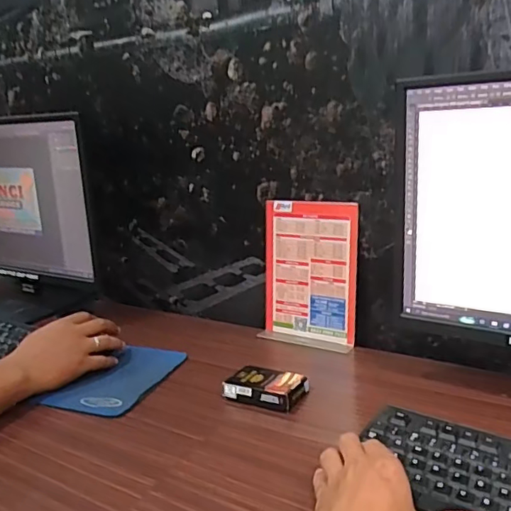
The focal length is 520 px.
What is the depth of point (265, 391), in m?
0.63
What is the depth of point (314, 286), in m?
0.76
